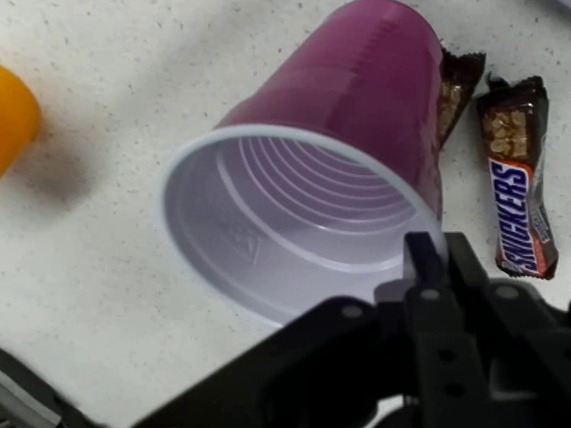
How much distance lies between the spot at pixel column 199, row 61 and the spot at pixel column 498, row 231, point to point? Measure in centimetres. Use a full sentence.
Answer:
As the crow flies, the spot at pixel column 199, row 61 to the spot at pixel column 498, row 231 is 19.3 centimetres.
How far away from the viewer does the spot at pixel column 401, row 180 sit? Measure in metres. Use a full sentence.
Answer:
Measured from the camera, the spot at pixel column 401, row 180 is 0.139 metres away.
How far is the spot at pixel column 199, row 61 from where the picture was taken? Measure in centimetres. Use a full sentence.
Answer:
Measured from the camera, the spot at pixel column 199, row 61 is 30.8 centimetres away.
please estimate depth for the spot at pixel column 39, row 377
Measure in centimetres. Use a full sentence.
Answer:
The estimated depth of the spot at pixel column 39, row 377 from the camera is 54.3 centimetres.
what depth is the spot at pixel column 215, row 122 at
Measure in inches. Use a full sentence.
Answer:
The depth of the spot at pixel column 215, row 122 is 13.0 inches.
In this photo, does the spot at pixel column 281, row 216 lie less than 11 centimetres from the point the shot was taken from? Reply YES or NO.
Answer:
NO
